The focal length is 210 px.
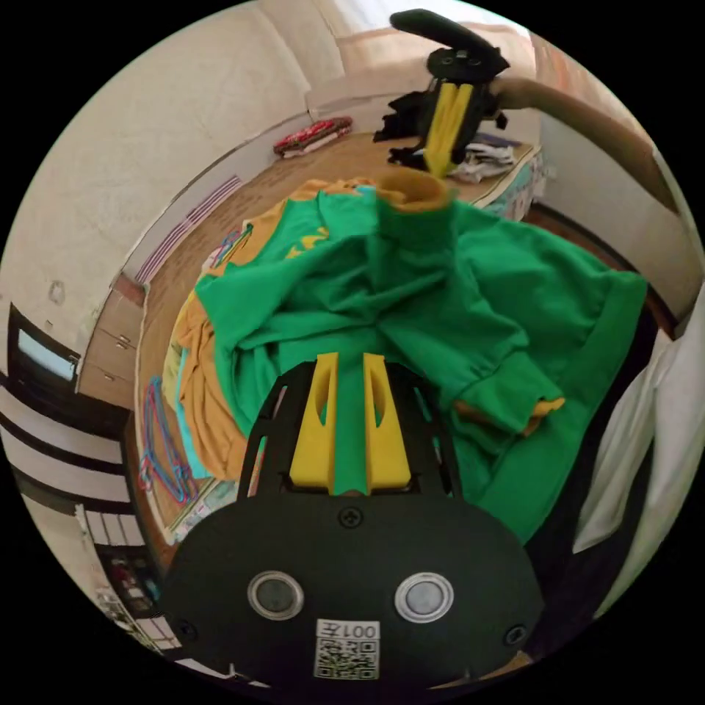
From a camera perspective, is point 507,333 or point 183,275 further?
point 183,275

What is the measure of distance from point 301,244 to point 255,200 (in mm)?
946

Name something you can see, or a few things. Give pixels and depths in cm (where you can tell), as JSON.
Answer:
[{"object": "cuff", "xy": [415, 194]}, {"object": "green long sleeve", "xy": [470, 294]}, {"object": "wood-patterned bed", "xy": [220, 220], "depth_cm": 93.6}]

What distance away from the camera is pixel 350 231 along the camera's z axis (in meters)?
0.298

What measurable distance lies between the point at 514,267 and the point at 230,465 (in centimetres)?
47.4

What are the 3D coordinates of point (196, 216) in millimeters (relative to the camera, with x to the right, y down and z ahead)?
(-1326, -1159, 1151)

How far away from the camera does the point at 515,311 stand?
18.3cm

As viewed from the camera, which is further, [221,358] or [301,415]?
[221,358]

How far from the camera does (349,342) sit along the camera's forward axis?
22.9cm

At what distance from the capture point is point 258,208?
2.462 ft

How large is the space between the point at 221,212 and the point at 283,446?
1693 mm

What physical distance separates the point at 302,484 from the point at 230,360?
0.246m

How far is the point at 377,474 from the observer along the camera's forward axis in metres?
0.063

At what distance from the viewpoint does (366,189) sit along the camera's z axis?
1.285ft

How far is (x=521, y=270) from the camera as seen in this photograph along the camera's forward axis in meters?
0.187

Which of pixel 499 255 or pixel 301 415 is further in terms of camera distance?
pixel 499 255

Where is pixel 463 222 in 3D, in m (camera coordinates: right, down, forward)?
(0.169, -0.212, 0.259)

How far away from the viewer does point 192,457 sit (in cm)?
25.9
